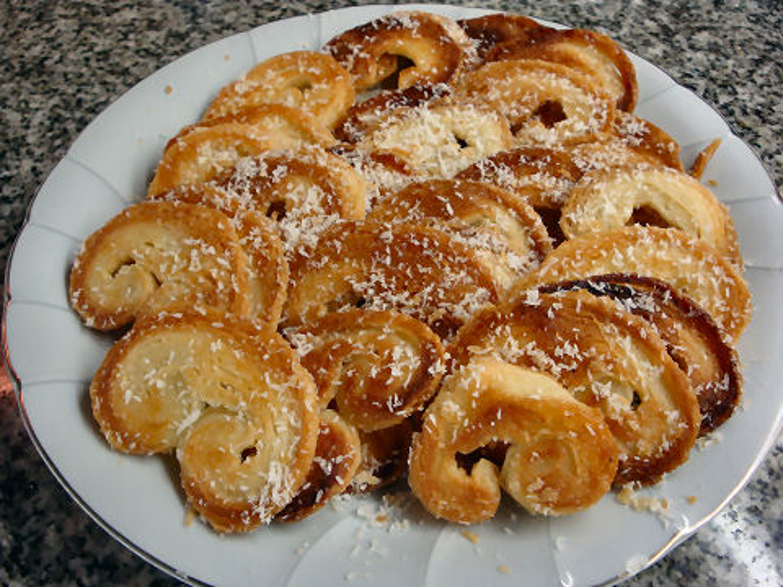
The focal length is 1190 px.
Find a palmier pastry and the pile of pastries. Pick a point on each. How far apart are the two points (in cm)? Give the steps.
Palmier pastry: pixel (596, 372), depth: about 38.1 cm
Pile of pastries: pixel (418, 281), depth: about 40.6 cm
Offset in the image plane: about 6.4 cm
Depth offset = 40.6 - 38.1 = 2.5 cm
Straight-line distance = sqrt(offset in the image plane^2 + depth offset^2) = sqrt(6.4^2 + 2.5^2) = 6.9 cm
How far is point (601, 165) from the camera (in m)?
0.448
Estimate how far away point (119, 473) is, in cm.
38.3
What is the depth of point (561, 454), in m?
0.367
